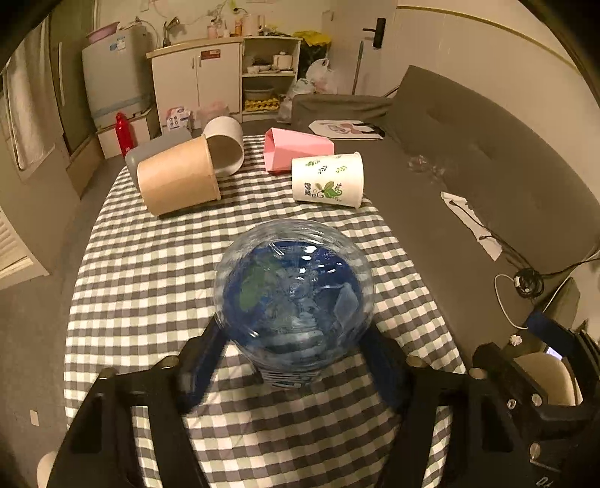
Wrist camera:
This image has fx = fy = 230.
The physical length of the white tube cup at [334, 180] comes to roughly 3 inches.
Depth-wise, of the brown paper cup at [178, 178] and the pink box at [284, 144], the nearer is the brown paper cup.
